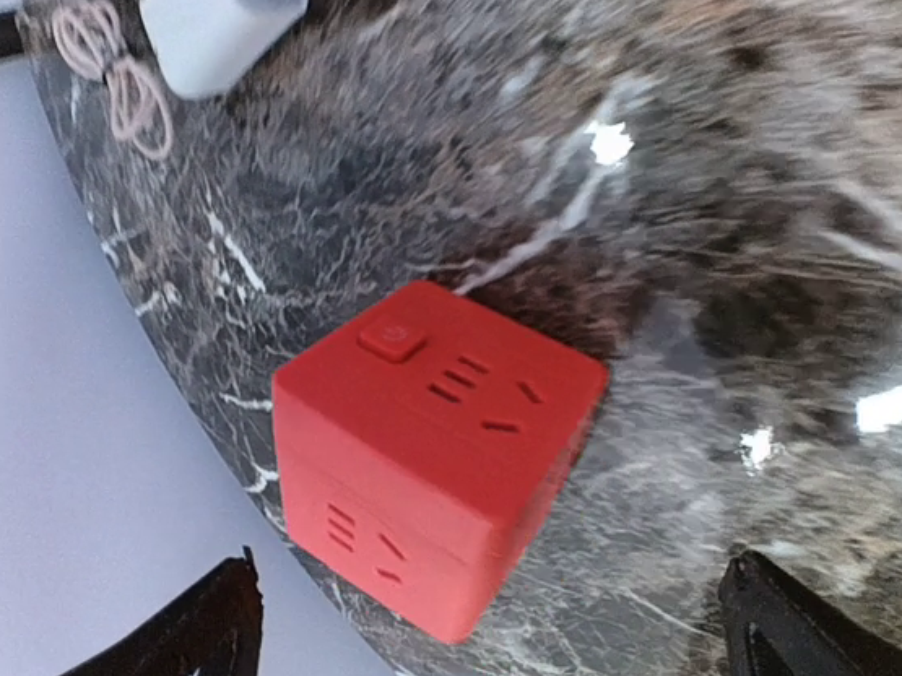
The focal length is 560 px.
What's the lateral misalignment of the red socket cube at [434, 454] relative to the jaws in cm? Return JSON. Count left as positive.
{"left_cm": 1.2}
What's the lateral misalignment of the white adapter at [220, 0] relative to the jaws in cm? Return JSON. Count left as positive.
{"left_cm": 7.1}
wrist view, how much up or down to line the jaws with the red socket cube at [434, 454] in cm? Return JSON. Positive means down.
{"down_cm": -1.9}
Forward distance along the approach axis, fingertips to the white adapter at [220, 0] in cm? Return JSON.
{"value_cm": 7.5}
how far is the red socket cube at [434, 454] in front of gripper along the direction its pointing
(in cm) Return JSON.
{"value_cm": 2.0}
